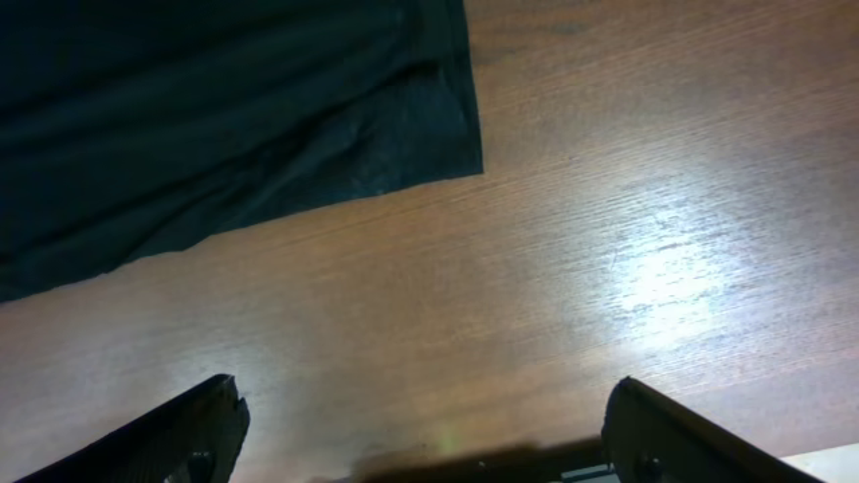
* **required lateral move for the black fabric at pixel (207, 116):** left
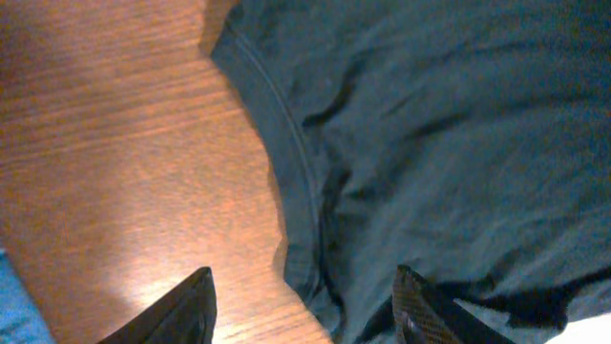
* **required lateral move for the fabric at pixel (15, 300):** left
